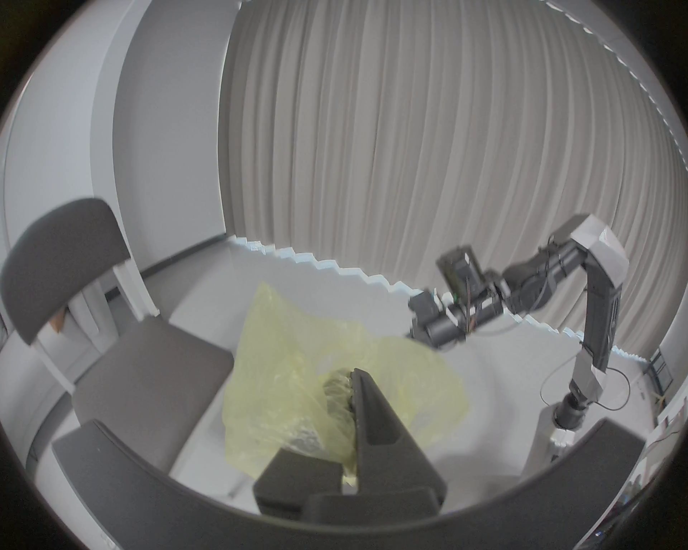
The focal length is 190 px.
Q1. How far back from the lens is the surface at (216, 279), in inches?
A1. about 50.2 inches

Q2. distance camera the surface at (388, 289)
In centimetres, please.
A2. about 139.1 centimetres

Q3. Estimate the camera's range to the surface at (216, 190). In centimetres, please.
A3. about 158.1 centimetres

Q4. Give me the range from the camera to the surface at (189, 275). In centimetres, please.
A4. about 125.4 centimetres

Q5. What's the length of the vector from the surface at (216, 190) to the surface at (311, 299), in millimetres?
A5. about 1566 millimetres

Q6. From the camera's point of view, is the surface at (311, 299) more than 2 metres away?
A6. nope

